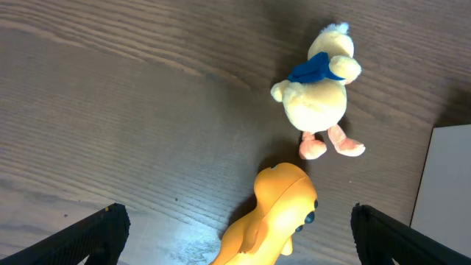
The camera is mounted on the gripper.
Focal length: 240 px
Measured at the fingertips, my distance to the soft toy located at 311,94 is 17.7cm.
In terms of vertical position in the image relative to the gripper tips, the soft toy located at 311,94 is further up.
